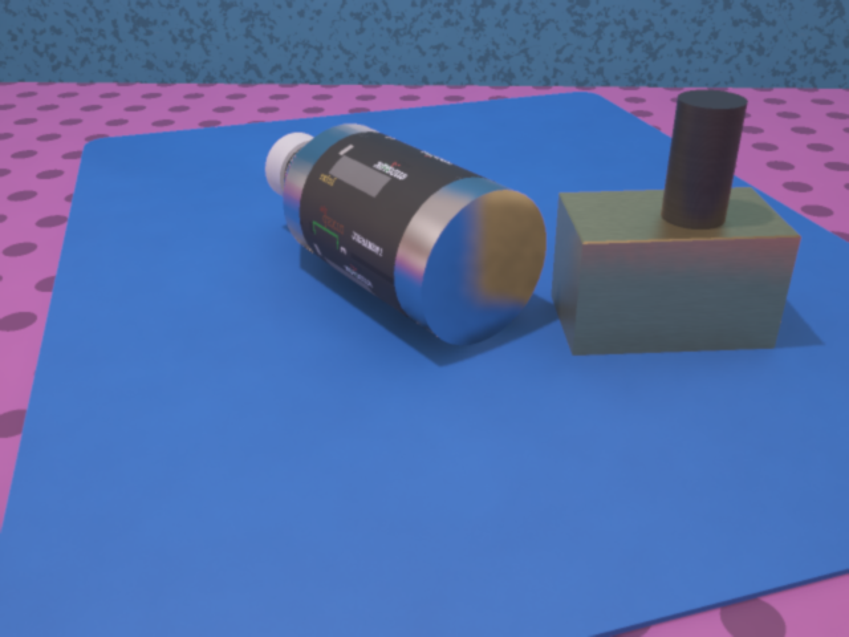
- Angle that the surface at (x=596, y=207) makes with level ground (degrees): 0 degrees
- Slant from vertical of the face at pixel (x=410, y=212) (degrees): 47 degrees
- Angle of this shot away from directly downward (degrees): 59 degrees
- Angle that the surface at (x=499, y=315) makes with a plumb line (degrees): 0 degrees
